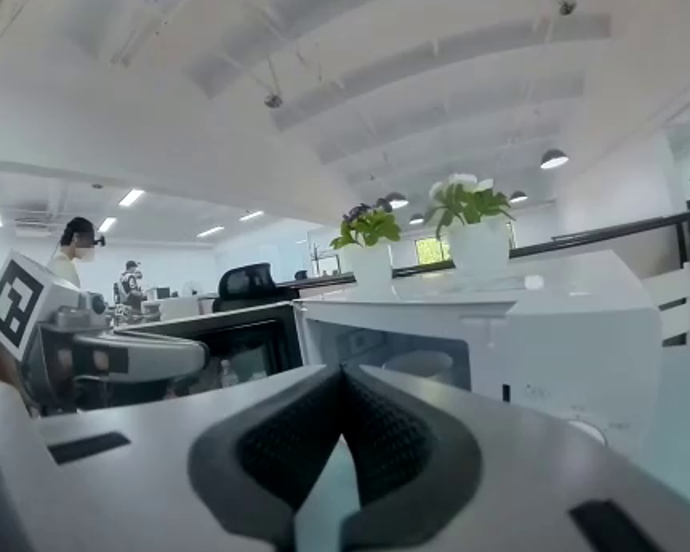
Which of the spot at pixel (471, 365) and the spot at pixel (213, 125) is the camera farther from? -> The spot at pixel (213, 125).
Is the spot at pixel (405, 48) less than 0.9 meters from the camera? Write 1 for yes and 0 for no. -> 0
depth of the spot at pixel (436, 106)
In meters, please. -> ~3.26 meters.
